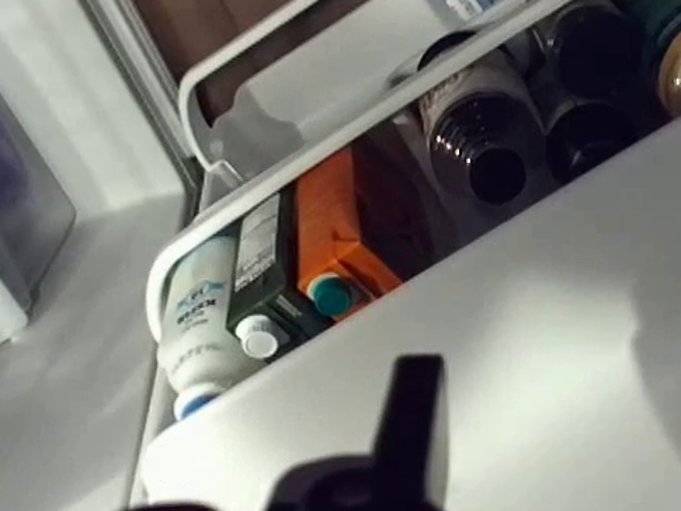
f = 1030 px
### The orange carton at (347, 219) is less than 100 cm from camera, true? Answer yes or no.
yes

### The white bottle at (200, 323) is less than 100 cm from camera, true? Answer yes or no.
yes

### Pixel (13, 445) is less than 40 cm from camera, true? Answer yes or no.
no

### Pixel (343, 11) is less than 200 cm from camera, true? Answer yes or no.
yes

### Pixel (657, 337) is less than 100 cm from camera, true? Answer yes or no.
yes

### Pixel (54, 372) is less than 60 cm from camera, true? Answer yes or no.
no

